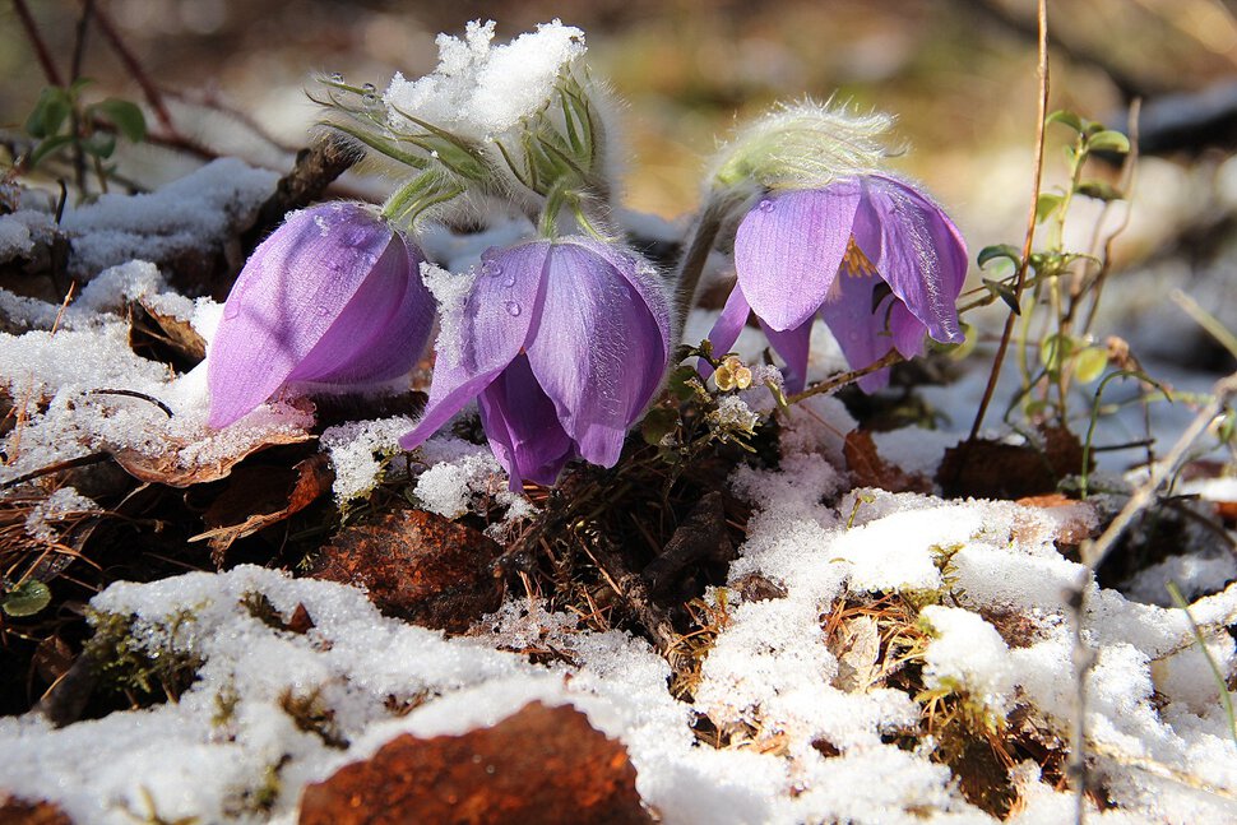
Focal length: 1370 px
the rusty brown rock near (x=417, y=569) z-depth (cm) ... 23.6
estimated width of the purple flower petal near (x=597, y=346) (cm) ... 2.3
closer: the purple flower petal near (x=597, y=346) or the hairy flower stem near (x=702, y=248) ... purple flower petal
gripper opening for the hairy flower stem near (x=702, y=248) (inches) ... 0.2
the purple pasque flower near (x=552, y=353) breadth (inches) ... 1.4
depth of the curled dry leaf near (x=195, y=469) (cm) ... 24.0
